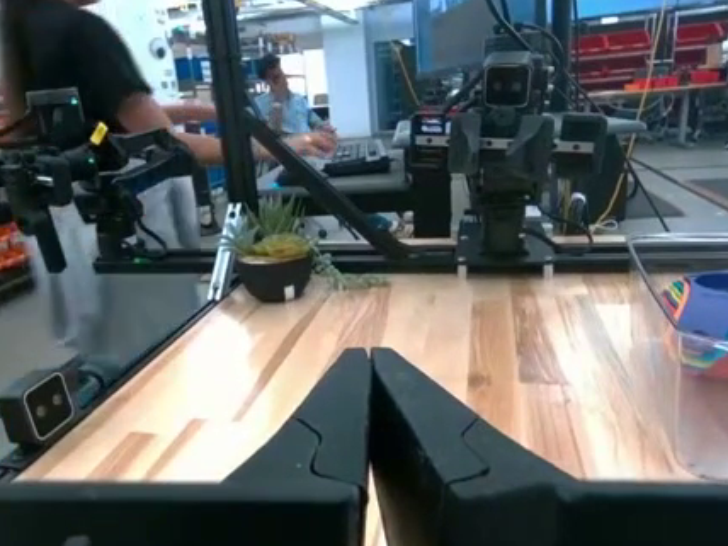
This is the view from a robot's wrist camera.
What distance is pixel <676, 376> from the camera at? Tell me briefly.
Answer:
Estimated at 41.6 centimeters.
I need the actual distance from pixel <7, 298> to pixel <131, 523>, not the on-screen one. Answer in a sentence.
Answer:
They're about 475.7 centimeters apart.
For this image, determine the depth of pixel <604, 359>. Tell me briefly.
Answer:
Roughly 51.3 centimeters.
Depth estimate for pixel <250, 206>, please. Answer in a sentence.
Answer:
It's roughly 80.8 centimeters from the lens.
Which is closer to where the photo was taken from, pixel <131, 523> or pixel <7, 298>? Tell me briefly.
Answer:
Should be pixel <131, 523>.
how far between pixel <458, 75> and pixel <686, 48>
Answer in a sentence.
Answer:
It comes to 583.9 centimeters.
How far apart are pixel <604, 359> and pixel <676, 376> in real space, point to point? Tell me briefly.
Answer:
Roughly 9.8 centimeters.
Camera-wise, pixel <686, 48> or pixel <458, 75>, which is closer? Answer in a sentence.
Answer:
It's pixel <458, 75>.
